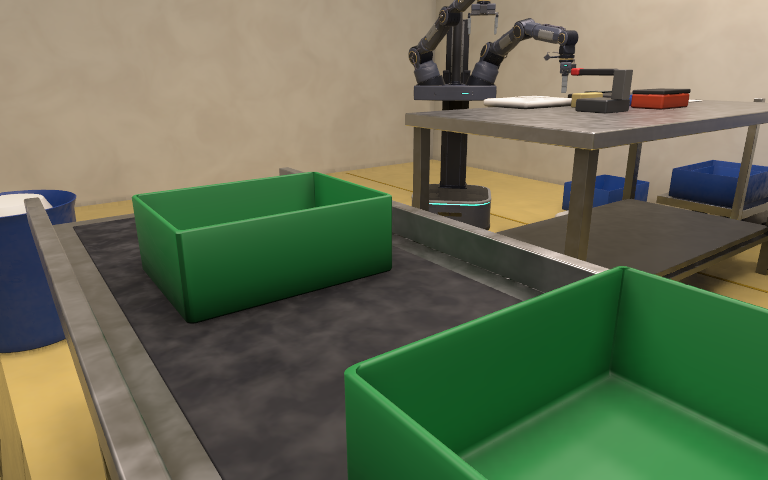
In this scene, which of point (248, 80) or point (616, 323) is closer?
point (616, 323)

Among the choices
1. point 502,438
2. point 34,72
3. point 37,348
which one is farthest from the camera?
point 34,72

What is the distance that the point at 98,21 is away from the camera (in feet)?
12.595

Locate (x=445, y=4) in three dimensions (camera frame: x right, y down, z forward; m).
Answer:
(0.620, -2.375, 5.406)

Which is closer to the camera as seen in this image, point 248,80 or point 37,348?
point 37,348

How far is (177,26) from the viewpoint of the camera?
4.149 m

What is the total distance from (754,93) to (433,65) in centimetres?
208.7

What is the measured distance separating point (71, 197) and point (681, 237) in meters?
2.632

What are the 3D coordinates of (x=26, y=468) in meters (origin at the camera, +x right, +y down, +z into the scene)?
(-0.700, 0.448, 1.050)

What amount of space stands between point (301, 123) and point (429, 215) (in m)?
4.176

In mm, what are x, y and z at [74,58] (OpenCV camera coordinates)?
(-2200, -1290, 3809)

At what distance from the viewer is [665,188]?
12.950 feet

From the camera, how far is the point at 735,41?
3.412 metres

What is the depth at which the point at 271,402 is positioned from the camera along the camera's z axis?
0.546 m

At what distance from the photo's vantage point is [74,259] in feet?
3.165

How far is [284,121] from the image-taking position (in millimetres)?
4860

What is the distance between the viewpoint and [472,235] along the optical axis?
907mm

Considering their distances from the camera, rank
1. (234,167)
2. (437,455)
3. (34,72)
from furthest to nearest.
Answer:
(234,167), (34,72), (437,455)

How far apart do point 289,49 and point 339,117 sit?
0.786 metres

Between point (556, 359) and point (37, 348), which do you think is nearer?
point (556, 359)

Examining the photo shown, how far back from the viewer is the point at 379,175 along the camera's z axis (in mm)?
5145

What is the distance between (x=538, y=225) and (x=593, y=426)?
2.237 meters

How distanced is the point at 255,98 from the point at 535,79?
8.035 feet
